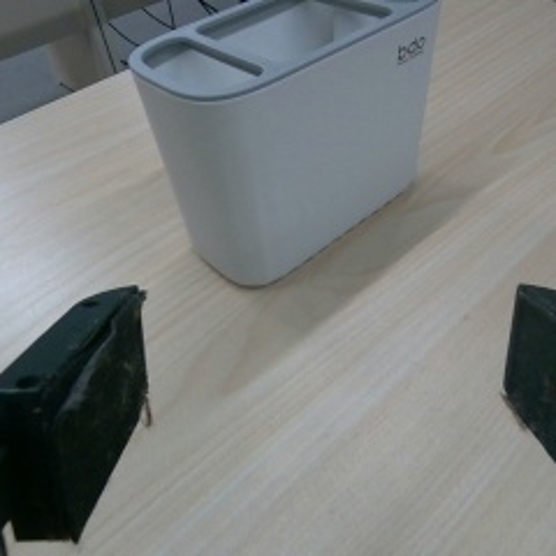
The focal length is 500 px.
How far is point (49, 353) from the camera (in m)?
0.074
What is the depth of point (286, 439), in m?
0.209
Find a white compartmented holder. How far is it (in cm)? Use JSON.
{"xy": [281, 86], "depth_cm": 19.7}
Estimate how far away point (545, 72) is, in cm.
41.4
